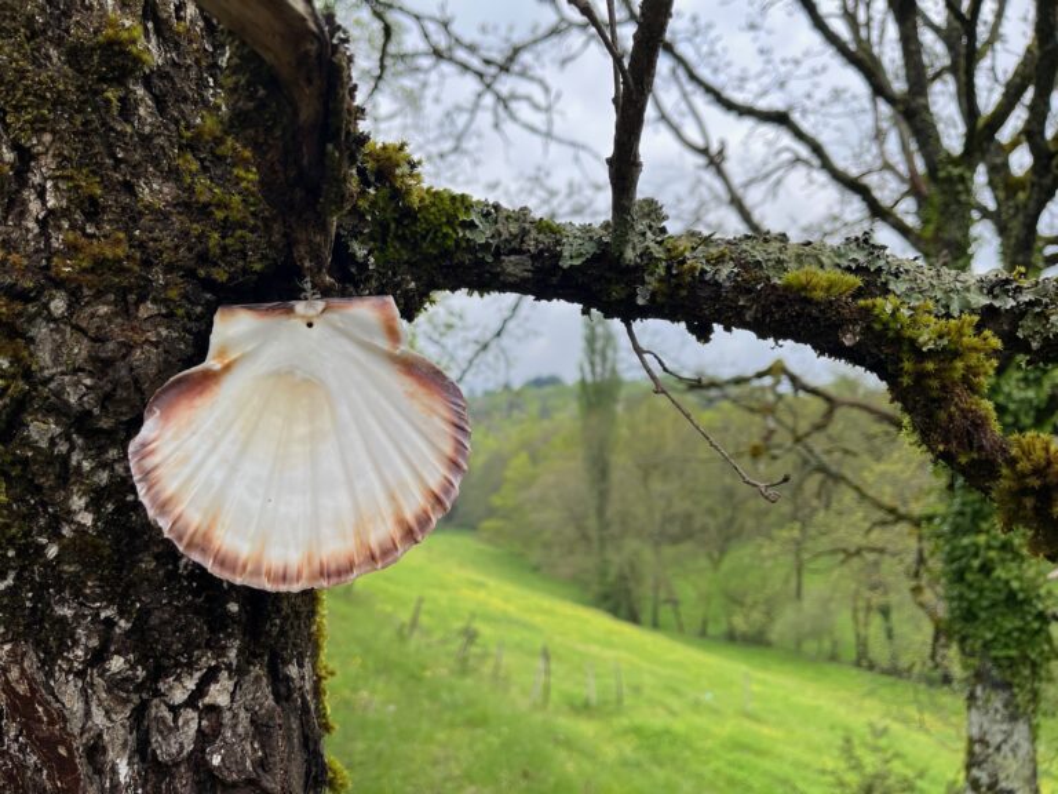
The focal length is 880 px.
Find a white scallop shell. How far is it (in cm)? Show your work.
Position in the image: (302, 444)
Opposite edges: (139, 494), (462, 397)
Apparent size = √((462 - 139)² + (494 - 397)²) = 337 px
True size ≈ 12.2 cm
Distance = focal length · true size / apparent size = 880 · 12.2 / 337 = 31.9 cm
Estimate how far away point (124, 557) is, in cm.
31.4
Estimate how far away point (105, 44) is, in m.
0.323
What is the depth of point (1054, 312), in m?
0.357
